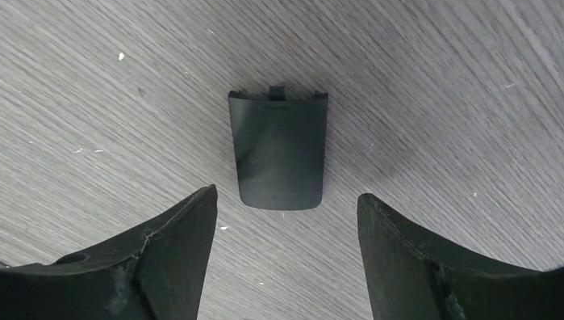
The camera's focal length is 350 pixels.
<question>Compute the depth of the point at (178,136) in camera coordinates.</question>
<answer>~152 millimeters</answer>
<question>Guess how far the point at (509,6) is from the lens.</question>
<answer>~110 millimeters</answer>
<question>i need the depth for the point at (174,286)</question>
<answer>~97 millimeters</answer>
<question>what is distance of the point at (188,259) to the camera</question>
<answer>~109 millimeters</answer>
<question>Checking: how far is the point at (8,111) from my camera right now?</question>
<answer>~151 millimeters</answer>
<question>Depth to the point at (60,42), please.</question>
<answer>~131 millimeters</answer>
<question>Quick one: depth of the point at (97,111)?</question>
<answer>~148 millimeters</answer>
